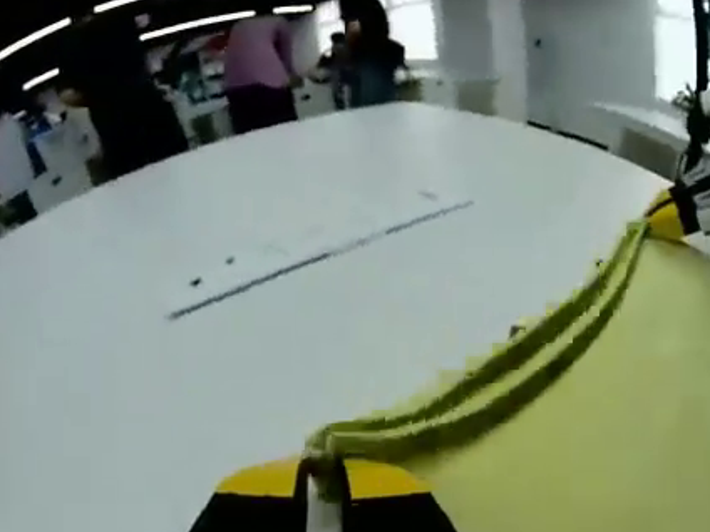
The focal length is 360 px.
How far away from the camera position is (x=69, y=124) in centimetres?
143.4

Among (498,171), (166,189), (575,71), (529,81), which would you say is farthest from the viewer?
(529,81)

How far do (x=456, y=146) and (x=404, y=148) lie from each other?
0.08 metres

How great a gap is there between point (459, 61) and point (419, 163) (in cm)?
424.3

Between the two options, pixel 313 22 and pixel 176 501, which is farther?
pixel 313 22

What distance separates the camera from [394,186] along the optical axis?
0.38 meters

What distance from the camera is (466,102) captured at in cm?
339.2

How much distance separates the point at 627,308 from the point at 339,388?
0.645 feet

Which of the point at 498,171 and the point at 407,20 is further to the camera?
the point at 407,20

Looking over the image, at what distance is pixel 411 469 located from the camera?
119 millimetres

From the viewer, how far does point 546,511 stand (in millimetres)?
92

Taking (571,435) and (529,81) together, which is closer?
(571,435)

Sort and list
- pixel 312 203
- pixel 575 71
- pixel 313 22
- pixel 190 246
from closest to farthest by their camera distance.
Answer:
pixel 190 246 → pixel 312 203 → pixel 575 71 → pixel 313 22

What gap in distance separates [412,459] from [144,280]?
25.3cm

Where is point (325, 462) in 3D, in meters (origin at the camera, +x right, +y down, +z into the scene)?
(-0.009, 0.066, 0.107)

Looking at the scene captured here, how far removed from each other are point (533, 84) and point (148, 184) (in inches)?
194.35

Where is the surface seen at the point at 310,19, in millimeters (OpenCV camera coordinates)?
(-562, -3855, 4515)

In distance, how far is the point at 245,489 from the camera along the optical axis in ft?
0.25

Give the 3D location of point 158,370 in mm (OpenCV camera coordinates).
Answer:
(-113, 58, 175)

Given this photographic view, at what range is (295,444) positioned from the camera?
137mm

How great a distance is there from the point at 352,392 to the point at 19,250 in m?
0.63

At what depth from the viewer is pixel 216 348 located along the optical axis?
0.19m

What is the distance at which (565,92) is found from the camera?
356.5 centimetres
